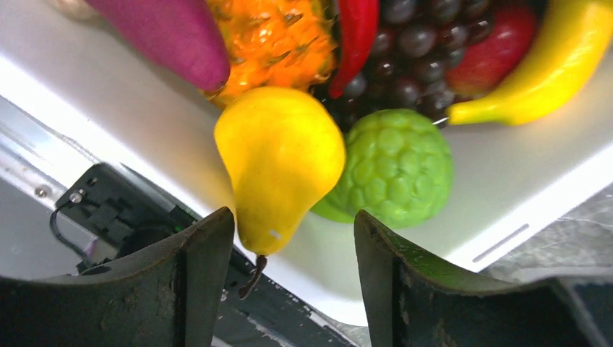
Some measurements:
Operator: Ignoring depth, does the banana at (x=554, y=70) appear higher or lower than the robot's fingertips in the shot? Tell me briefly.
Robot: In the shot, the banana at (x=554, y=70) appears higher than the robot's fingertips.
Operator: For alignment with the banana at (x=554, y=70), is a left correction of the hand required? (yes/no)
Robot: no
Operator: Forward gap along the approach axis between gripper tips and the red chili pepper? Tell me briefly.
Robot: 8.0 cm more.
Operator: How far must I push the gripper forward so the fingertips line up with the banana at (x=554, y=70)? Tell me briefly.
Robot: 8.4 cm ahead.
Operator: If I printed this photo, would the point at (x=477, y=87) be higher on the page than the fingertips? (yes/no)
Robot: Yes.
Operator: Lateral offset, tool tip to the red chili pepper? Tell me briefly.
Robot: About 3.3 cm to the right, I think.
